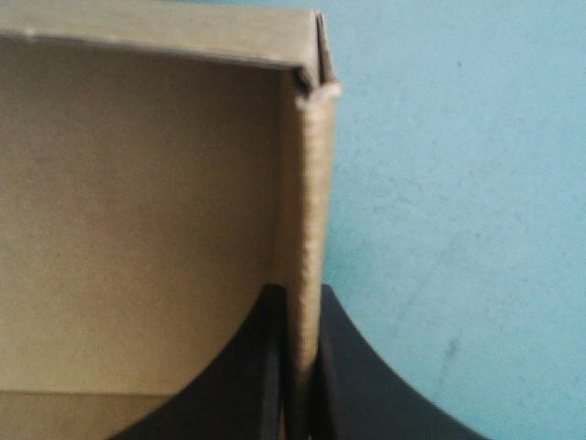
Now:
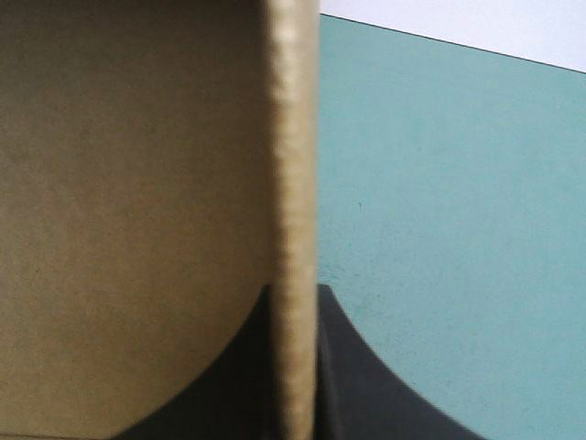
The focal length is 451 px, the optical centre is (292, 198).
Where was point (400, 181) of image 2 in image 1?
[536, 22]
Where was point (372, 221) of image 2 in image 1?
[474, 99]
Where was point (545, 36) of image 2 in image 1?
out of view
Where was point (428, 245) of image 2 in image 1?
[569, 149]
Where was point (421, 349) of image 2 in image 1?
[533, 329]
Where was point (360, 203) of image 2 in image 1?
[455, 63]
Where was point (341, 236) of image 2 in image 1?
[413, 127]
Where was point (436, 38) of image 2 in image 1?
out of view
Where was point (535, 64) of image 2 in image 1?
out of view
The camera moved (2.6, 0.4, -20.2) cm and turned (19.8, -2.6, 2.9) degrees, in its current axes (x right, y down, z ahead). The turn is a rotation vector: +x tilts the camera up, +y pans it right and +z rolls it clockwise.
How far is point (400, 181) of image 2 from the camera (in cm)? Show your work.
In image 1: (536, 22)
Lens distortion: small
Without the rotation = (536, 22) rotated by (-19.8, 2.6, -2.9) degrees = (539, 172)
Parallax in x = 539 − 400 = 139 px
Pixels from centre = 539 − 292 = 247 px
Depth = (focal length × move right − pixels from centre × move ahead) / parallax = (451 × 2.6 − 247 × (-20.2)) / 139 = (1172.6 − (-4989.4)) / 139 = 6162 / 139 = 44.3 cm
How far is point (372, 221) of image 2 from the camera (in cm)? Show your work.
In image 1: (474, 99)
Lens distortion: small
Without the rotation = (474, 99) rotated by (-19.8, 2.6, -2.9) degrees = (493, 247)
Parallax in x = 493 − 372 = 121 px
Pixels from centre = 493 − 292 = 201 px
Depth = (focal length × move right − pixels from centre × move ahead) / parallax = (451 × 2.6 − 201 × (-20.2)) / 121 = (1172.6 − (-4060.2)) / 121 = 5232.8 / 121 = 43.2 cm
